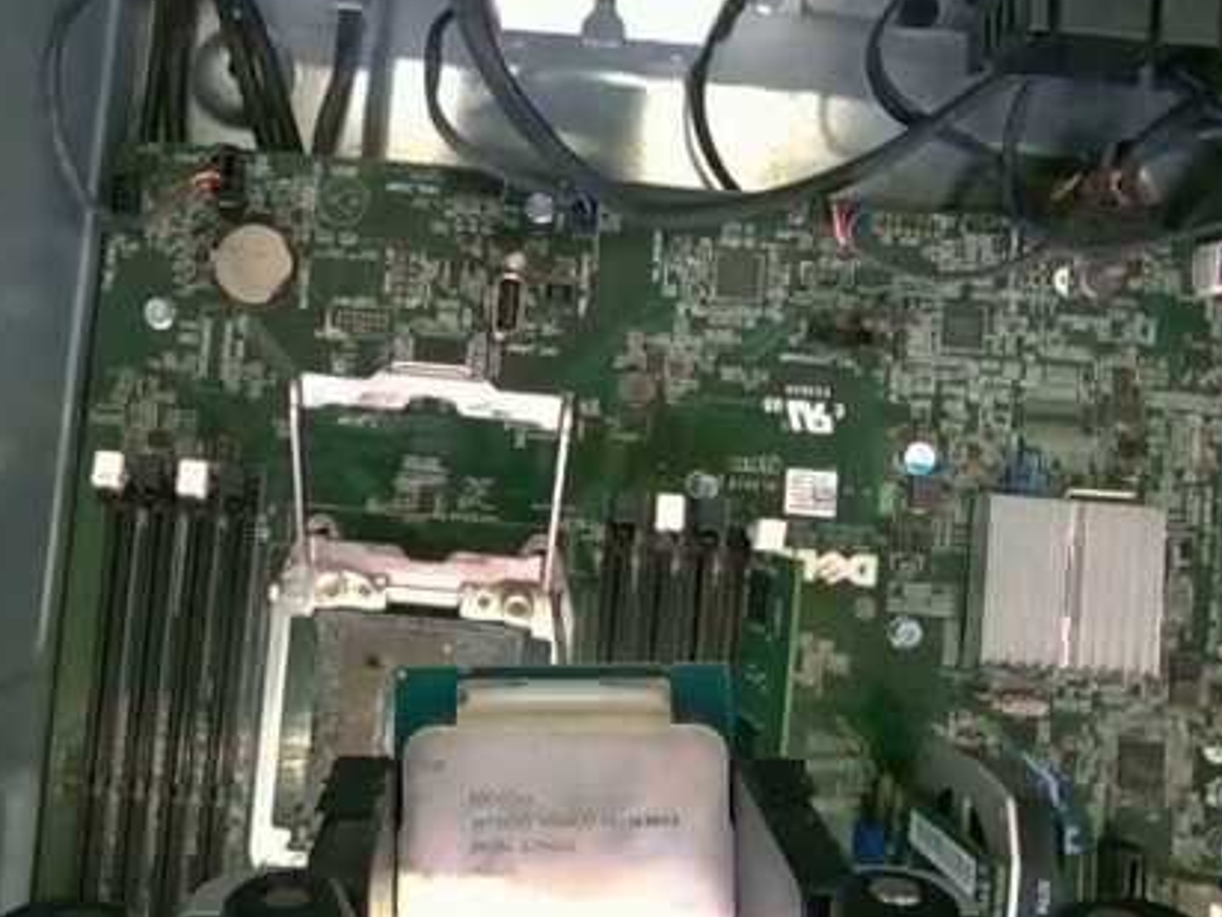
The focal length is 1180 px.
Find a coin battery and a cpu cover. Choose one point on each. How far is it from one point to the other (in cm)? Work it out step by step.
Coin battery: at (253, 256), depth: about 29.6 cm
Cpu cover: at (437, 402), depth: about 29.7 cm
Gap across the image: about 5.9 cm
Depth gap = 29.7 - 29.6 = 0.1 cm
Total distance = sqrt(gap across the image^2 + depth gap^2) = sqrt(5.9^2 + 0.1^2) = 5.9 cm
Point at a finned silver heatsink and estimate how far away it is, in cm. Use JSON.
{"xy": [1069, 583], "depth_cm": 28.4}
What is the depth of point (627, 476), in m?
0.297
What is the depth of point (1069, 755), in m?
0.291
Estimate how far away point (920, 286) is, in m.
0.300
